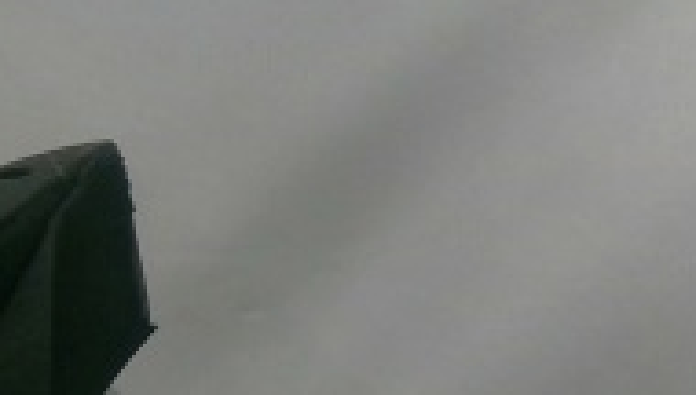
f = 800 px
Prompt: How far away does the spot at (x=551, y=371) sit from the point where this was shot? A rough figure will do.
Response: 19 centimetres

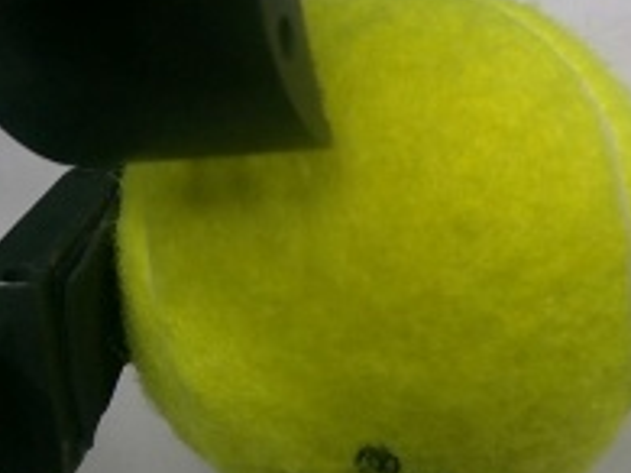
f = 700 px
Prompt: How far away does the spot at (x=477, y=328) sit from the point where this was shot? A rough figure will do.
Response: 6 centimetres

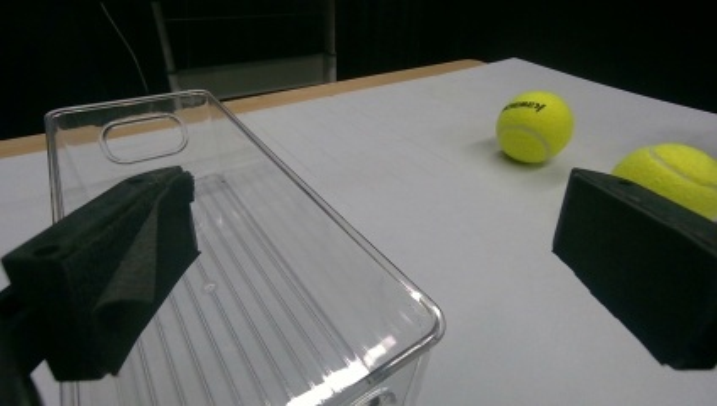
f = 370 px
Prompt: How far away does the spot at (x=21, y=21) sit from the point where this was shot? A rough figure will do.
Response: 117 centimetres

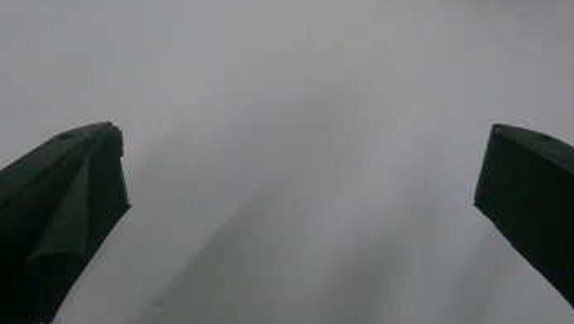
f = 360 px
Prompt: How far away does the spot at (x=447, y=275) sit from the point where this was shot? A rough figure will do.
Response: 12 centimetres

